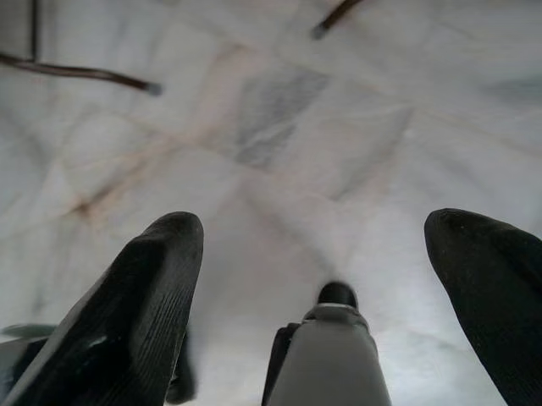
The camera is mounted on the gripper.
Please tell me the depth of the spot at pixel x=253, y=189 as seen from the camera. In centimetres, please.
Close to 68.8 cm.
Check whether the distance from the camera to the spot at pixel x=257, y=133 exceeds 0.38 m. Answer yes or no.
yes
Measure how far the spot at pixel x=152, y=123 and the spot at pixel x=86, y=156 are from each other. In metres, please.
0.179 m
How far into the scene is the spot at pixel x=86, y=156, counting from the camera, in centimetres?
About 81.3 cm.
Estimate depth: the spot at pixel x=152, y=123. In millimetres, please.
Depth: 805 mm.
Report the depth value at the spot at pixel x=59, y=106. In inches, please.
That's 33.4 in.
